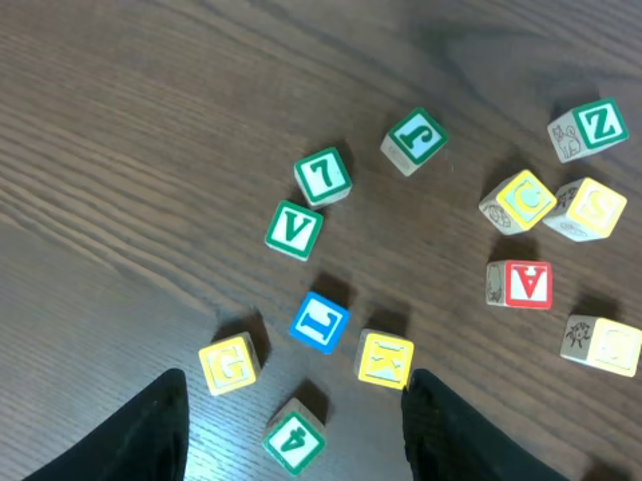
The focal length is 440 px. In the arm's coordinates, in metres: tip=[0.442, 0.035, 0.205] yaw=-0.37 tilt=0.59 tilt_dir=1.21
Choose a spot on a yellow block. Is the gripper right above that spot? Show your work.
Yellow block: pixel (228, 358)
Going straight down, the gripper lands at: (292, 332)
Error right in the image ≈ -0.041 m
Error up in the image ≈ -0.017 m
Image right, in the arm's axes = (cos(yaw), sin(yaw)) = (cos(-0.37), sin(-0.37)) = (0.932, -0.362)
Image up, in the arm's axes = (-sin(yaw), cos(yaw)) = (0.362, 0.932)
Move = error right × image right + error up × image up = -0.041 × (0.932, -0.362) + (-0.017) × (0.362, 0.932) = (-0.044, -0.001) m
New position = tip + move = (0.442, 0.035) + (-0.044, -0.001) = (0.398, 0.034) m
Distance to move = √((-0.044)² + (-0.001)²) = 0.044 m
Lined up (within 0.02 m)? 0.044 ≥ 0.02, so no
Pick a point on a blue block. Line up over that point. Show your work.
Blue block: pixel (323, 318)
Going straight down, the gripper lands at: (292, 332)
Error right in the image ≈ 0.019 m
Error up in the image ≈ 0.009 m
Image right, in the arm's axes = (cos(yaw), sin(yaw)) = (cos(-0.37), sin(-0.37)) = (0.932, -0.362)
Image up, in the arm's axes = (-sin(yaw), cos(yaw)) = (0.362, 0.932)
Move = error right × image right + error up × image up = 0.019 × (0.932, -0.362) + 0.009 × (0.362, 0.932) = (0.021, 0.002) m
New position = tip + move = (0.442, 0.035) + (0.021, 0.002) = (0.463, 0.037) m
Distance to move = √(0.021² + 0.002²) = 0.021 m
Lined up before moving (within 0.02 m)? 0.021 ≥ 0.02, so no
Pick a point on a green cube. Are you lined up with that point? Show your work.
Green cube: pixel (323, 178)
Going straight down, the gripper lands at: (292, 332)
Error right in the image ≈ 0.020 m
Error up in the image ≈ 0.099 m
Image right, in the arm's axes = (cos(yaw), sin(yaw)) = (cos(-0.37), sin(-0.37)) = (0.932, -0.362)
Image up, in the arm's axes = (-sin(yaw), cos(yaw)) = (0.362, 0.932)
Move = error right × image right + error up × image up = 0.020 × (0.932, -0.362) + 0.099 × (0.362, 0.932) = (0.054, 0.085) m
New position = tip + move = (0.442, 0.035) + (0.054, 0.085) = (0.496, 0.120) m
Distance to move = √(0.054² + 0.085²) = 0.101 m
Lined up (within 0.02 m)? 0.101 ≥ 0.02, so no
